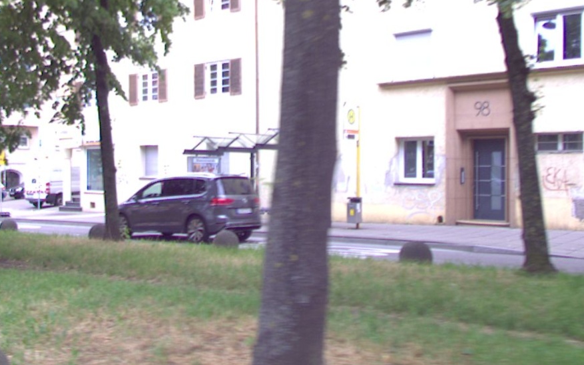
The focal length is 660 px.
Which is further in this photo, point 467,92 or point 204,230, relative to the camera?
point 467,92

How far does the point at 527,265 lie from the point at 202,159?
14923 millimetres

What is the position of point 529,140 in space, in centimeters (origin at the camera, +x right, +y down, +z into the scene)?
(281, -48, 812)

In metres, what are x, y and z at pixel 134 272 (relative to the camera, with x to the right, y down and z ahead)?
(-2.03, 1.12, 8.44)

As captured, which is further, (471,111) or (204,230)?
(471,111)

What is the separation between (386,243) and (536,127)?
7169mm

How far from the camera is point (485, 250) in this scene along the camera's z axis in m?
13.7

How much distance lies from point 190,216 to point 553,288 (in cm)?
1042

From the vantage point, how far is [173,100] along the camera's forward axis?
1027 inches

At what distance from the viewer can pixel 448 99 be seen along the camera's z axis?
19.0 metres

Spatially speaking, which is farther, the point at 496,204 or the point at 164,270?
the point at 496,204

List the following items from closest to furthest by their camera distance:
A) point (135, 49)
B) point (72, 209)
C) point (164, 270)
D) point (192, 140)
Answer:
point (164, 270)
point (135, 49)
point (192, 140)
point (72, 209)

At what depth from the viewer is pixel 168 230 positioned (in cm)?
1605

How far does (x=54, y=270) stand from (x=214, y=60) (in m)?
16.7

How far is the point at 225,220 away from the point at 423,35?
854 cm

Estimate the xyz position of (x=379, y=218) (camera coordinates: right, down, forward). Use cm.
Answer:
(264, 105, 2055)

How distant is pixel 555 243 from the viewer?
7806mm

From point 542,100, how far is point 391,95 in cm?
1202

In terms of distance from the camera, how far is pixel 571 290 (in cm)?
641

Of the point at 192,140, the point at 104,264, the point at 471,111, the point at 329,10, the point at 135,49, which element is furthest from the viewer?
the point at 192,140

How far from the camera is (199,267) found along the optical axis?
8.40 meters

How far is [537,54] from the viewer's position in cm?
823

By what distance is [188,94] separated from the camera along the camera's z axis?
83.7ft
